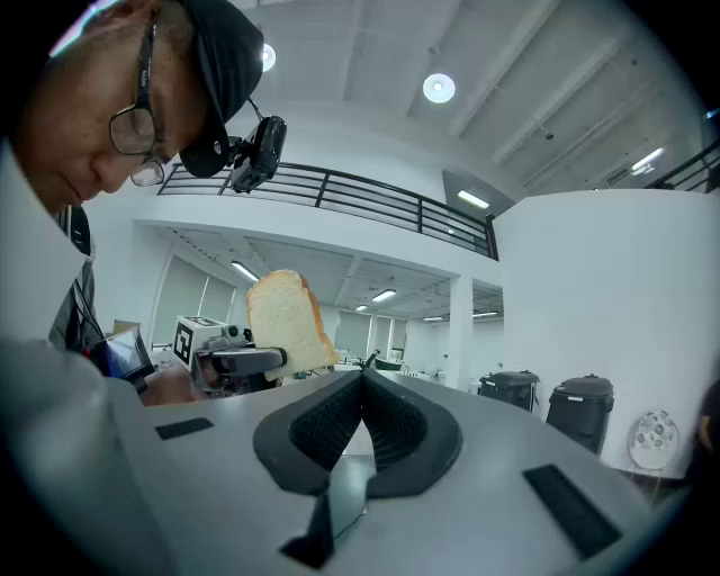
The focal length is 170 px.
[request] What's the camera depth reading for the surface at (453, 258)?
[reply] The surface at (453, 258) is at a depth of 2.21 m.
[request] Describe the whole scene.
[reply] A person in glasses and a dark cap leans in at the left of a large, white room with an upper level behind a black railing. A hand-held gripper with a black-and-white marker on it is holding up a slice of bread. Ceiling lights shine above, and two black bins stand to the right.
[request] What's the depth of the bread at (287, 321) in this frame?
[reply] The bread at (287, 321) has a depth from the camera of 0.20 m.
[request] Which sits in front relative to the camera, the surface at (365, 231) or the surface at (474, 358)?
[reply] Of the surface at (365, 231) and the surface at (474, 358), the shallower in depth is the surface at (365, 231).
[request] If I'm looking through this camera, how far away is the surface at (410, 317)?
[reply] The camera is separated from the surface at (410, 317) by 7.55 m.
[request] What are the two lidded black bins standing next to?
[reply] A white wall.
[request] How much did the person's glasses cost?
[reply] The photo can't tell that.
